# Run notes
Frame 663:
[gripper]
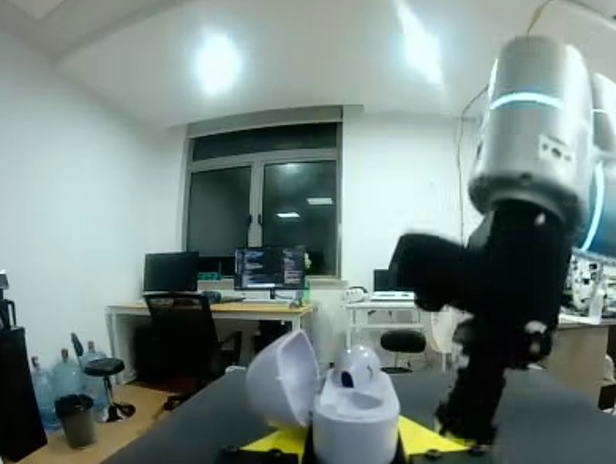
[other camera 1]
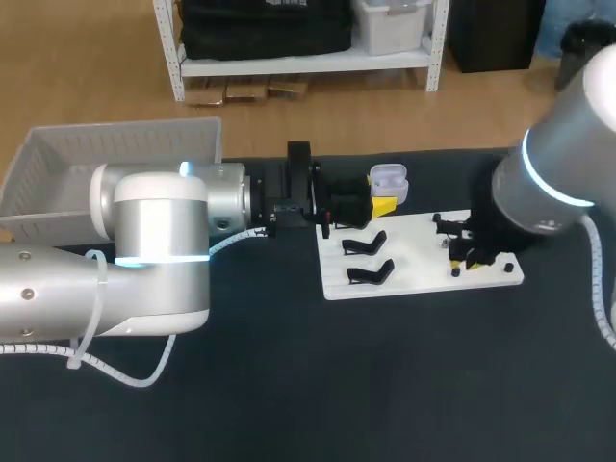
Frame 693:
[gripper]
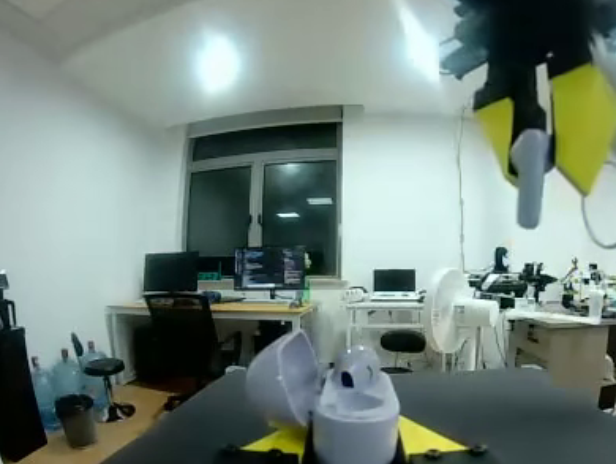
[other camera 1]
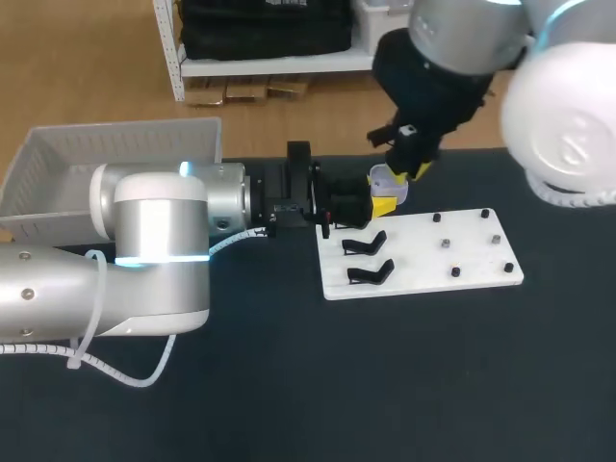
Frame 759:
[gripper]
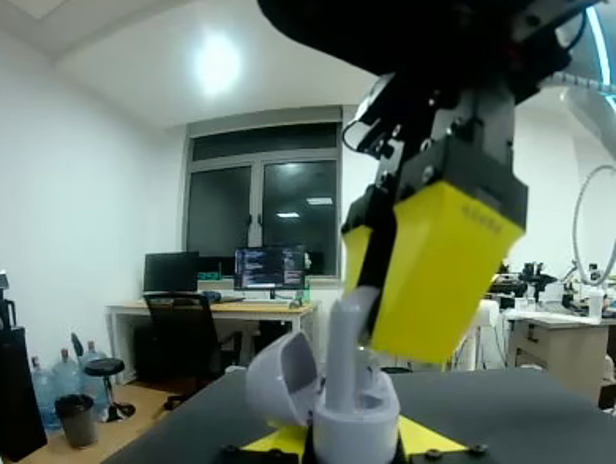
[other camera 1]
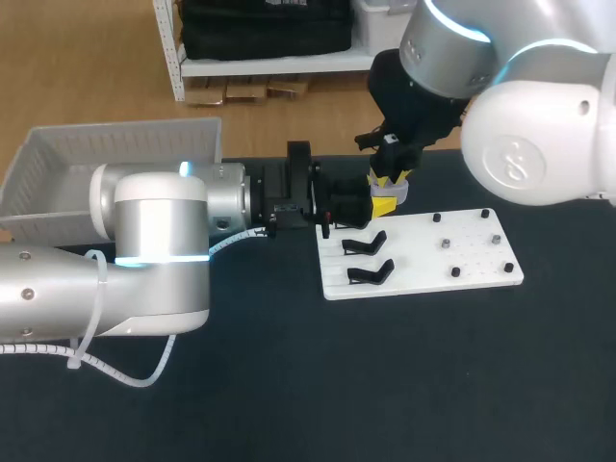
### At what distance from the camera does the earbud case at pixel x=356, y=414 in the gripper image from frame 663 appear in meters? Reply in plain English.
The depth of the earbud case at pixel x=356, y=414 in the gripper image from frame 663 is 0.08 m.

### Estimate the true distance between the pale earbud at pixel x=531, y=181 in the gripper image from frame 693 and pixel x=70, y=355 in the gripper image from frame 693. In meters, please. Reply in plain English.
Measured in 3D, the distance from the pale earbud at pixel x=531, y=181 in the gripper image from frame 693 to pixel x=70, y=355 in the gripper image from frame 693 is 2.63 m.

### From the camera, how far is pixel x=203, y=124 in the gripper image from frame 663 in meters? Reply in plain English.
The distance from the camera to pixel x=203, y=124 in the gripper image from frame 663 is 3.30 m.

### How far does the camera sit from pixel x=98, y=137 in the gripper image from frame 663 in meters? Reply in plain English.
Looking through the camera, pixel x=98, y=137 in the gripper image from frame 663 is about 2.32 m away.

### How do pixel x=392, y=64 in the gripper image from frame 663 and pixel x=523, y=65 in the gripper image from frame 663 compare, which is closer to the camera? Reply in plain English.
Measured from the camera, the closer of pixel x=392, y=64 in the gripper image from frame 663 and pixel x=523, y=65 in the gripper image from frame 663 is pixel x=523, y=65 in the gripper image from frame 663.

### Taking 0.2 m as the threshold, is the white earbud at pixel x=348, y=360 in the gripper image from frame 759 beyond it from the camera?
No.

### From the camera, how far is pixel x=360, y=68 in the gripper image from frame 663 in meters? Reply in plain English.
Pixel x=360, y=68 in the gripper image from frame 663 lies at roughly 2.37 m from the camera.

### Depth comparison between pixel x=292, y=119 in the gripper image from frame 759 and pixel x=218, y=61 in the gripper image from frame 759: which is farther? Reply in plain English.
Given pixel x=292, y=119 in the gripper image from frame 759 and pixel x=218, y=61 in the gripper image from frame 759, the farther one from the lens is pixel x=292, y=119 in the gripper image from frame 759.

